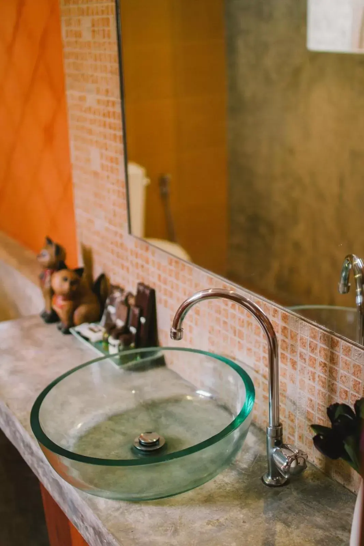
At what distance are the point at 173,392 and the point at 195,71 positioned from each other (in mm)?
780

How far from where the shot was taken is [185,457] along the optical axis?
41.0 inches

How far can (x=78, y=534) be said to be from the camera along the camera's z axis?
46.9 inches

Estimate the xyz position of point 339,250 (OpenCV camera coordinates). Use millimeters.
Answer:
(314, -44, 1244)

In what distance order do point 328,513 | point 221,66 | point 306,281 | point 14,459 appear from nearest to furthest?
point 328,513
point 306,281
point 221,66
point 14,459

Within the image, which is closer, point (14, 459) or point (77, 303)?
point (77, 303)

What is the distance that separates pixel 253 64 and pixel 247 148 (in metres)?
0.20

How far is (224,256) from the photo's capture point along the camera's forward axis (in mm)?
1468

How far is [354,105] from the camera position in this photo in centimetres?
127

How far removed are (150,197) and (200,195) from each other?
0.13 meters

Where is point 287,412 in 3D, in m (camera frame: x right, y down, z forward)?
(0.20, 0.26, 1.18)

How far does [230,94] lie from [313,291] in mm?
595

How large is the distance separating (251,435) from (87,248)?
32.1 inches

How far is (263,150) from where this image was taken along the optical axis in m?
1.53

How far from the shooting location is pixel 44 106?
6.77 feet

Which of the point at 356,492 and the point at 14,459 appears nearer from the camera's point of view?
the point at 356,492

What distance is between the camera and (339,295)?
45.7 inches

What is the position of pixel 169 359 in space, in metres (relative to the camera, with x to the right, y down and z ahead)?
(-0.03, 0.20, 1.46)

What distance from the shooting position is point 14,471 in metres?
2.14

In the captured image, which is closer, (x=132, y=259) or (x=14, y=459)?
(x=132, y=259)

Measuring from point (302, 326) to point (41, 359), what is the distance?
29.4 inches

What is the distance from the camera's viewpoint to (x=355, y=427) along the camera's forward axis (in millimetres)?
907

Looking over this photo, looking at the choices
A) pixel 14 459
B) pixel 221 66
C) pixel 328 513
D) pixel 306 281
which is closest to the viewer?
pixel 328 513
